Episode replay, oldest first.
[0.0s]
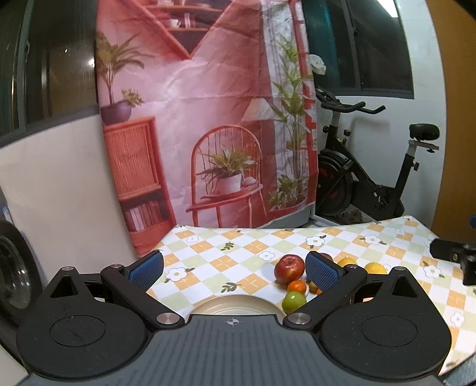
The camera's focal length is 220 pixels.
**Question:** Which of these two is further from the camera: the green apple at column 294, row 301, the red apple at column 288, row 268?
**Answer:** The red apple.

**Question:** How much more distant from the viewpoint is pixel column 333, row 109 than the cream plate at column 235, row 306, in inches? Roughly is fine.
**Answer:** 29 inches.

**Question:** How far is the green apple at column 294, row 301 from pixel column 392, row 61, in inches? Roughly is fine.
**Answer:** 68 inches.

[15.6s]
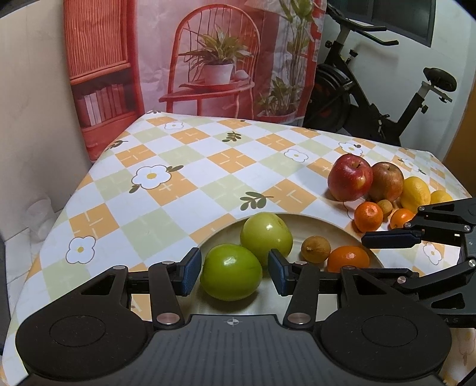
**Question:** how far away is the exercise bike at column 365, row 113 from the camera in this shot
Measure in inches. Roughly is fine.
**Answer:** 43 inches.

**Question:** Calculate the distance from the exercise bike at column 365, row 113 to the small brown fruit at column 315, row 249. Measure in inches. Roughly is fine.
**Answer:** 50 inches.

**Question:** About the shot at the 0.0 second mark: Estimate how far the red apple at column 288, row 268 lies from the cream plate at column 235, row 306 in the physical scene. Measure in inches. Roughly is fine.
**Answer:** 5 inches.

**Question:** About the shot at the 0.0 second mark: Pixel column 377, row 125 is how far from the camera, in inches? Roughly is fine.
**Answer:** 51 inches.

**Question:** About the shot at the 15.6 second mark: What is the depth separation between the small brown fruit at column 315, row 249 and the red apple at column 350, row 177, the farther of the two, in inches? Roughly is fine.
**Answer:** 2 inches.

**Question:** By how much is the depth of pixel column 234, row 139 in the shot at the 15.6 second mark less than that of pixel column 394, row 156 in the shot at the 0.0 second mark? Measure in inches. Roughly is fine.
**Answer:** 34 inches.

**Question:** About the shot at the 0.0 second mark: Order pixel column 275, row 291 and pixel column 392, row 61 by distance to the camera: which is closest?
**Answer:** Pixel column 275, row 291.

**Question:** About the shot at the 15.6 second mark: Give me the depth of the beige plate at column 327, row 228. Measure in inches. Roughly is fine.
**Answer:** 8 inches.

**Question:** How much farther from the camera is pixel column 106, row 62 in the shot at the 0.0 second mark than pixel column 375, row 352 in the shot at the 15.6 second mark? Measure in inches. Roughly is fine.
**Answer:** 23 inches.

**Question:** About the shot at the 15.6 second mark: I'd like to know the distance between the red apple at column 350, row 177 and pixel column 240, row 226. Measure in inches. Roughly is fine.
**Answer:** 6 inches.

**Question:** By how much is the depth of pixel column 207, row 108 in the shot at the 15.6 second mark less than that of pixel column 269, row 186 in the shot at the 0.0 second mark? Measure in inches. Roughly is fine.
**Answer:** 17 inches.

